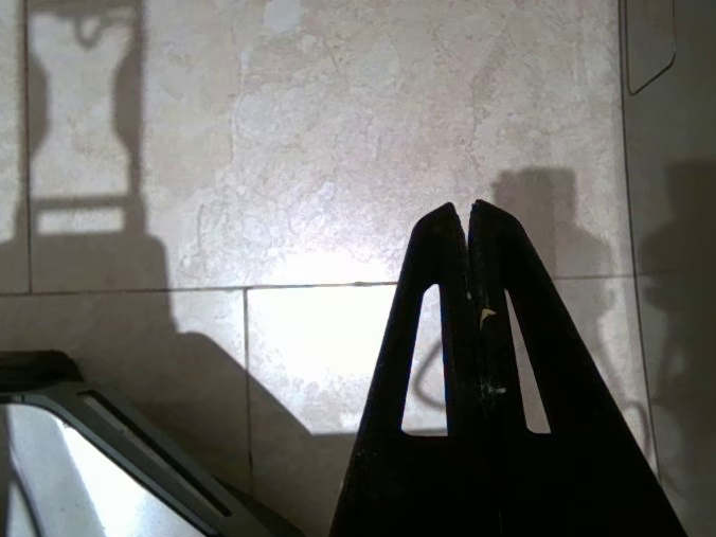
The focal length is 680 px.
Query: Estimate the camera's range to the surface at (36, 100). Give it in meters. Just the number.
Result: 0.660
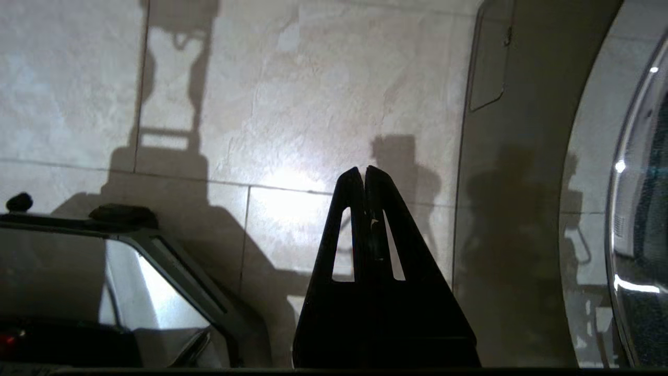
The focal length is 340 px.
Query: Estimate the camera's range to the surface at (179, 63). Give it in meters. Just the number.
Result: 0.576
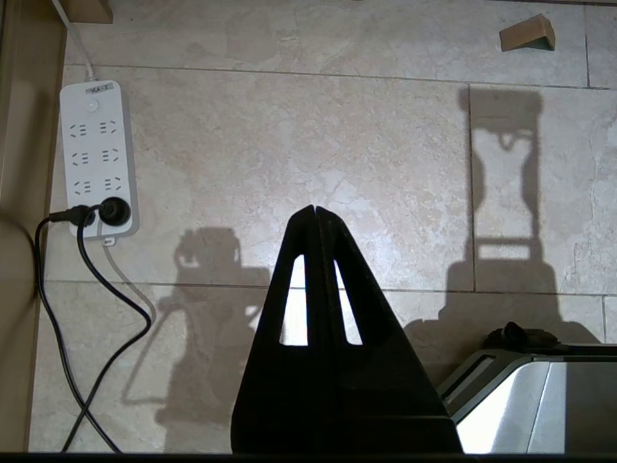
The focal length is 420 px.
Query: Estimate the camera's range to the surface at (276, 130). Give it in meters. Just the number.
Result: 0.640
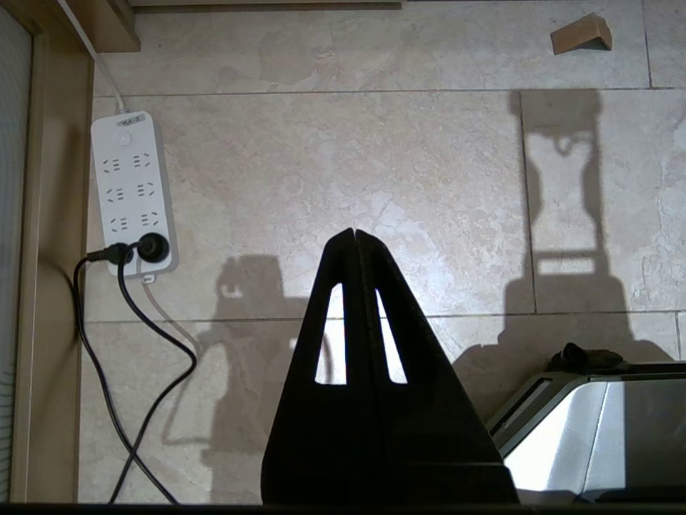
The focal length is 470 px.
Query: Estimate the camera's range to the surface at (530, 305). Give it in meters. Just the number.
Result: 0.672
